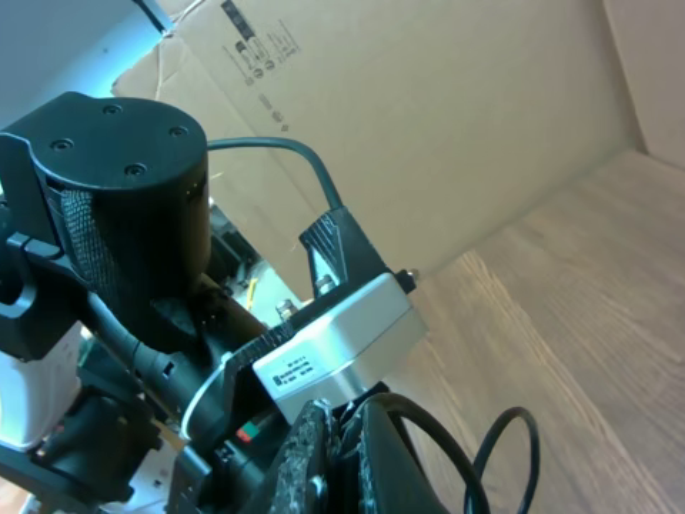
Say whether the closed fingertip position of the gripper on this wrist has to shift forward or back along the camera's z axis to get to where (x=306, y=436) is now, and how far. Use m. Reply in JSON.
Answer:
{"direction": "back", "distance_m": 0.018}

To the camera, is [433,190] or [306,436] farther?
[433,190]

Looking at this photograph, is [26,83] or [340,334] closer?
[340,334]

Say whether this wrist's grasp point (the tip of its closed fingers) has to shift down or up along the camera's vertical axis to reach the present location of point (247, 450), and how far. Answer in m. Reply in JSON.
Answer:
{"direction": "down", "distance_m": 0.031}

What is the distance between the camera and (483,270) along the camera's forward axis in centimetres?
91.7

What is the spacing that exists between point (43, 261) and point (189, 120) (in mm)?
89

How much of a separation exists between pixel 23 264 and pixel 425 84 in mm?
775

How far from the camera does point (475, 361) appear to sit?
757 mm

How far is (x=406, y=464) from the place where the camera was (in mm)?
67

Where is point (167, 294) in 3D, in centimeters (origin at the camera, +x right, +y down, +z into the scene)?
(-7.0, 1.5, 18.7)

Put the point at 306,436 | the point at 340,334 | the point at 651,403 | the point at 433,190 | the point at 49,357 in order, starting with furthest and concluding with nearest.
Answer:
the point at 433,190 > the point at 651,403 > the point at 49,357 > the point at 340,334 > the point at 306,436

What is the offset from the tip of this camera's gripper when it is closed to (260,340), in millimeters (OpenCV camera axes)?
(-29, -8, 55)

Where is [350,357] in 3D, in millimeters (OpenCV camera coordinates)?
(2, 28, 129)

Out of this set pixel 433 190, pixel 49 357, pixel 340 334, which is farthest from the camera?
pixel 433 190

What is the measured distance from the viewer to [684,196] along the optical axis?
29.46 inches

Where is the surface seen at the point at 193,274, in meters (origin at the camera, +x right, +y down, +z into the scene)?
(-0.061, 0.007, 0.193)

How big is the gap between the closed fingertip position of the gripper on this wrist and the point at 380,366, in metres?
0.040

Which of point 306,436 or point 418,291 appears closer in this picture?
point 306,436

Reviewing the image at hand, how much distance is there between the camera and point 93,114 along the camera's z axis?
0.546 ft

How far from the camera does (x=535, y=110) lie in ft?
2.910

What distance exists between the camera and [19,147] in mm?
154

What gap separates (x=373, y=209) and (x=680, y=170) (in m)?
0.561

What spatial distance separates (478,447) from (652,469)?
0.212 metres

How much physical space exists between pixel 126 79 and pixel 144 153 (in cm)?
75.5

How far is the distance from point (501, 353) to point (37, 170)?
2.332 ft

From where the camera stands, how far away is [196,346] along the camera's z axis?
0.636 ft

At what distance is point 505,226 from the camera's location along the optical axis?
0.985 m
